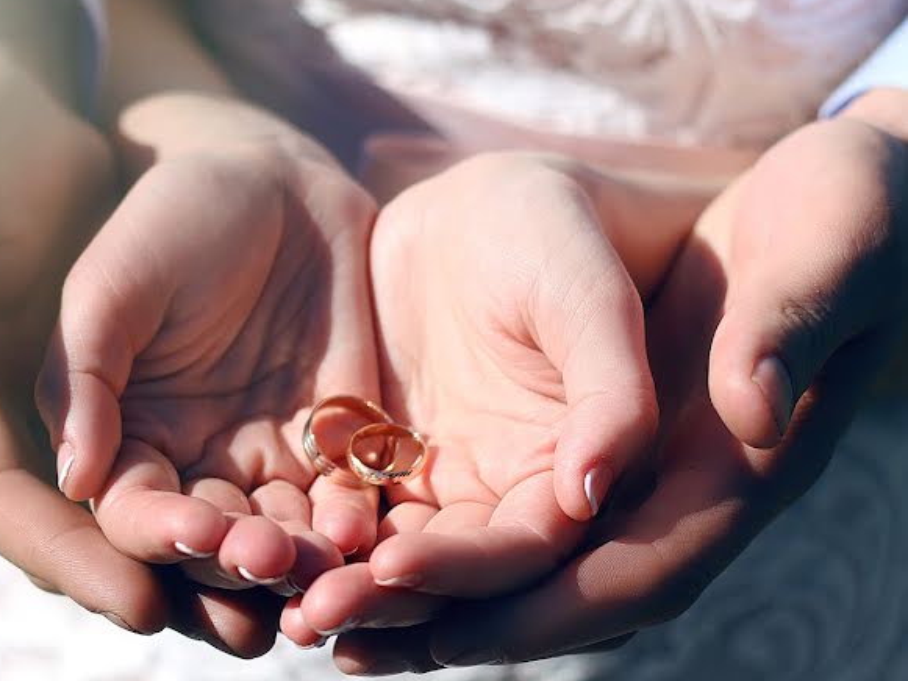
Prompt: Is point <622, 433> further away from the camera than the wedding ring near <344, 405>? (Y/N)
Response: N

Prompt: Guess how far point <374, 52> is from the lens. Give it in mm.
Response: 572 mm

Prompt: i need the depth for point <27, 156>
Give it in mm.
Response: 527 mm

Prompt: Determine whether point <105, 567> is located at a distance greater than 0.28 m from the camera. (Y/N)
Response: Y

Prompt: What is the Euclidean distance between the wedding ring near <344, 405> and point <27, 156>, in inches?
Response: 4.1 in

